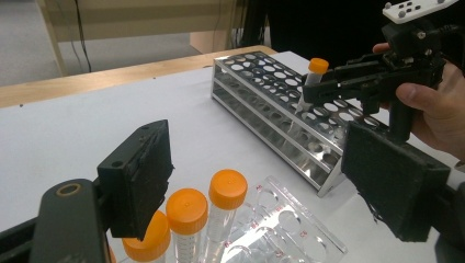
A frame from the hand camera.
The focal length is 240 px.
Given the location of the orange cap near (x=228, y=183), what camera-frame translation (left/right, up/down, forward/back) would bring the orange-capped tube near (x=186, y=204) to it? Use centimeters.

2.0 to the right, 0.8 up, 1.3 forward

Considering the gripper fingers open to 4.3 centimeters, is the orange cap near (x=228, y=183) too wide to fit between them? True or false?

False

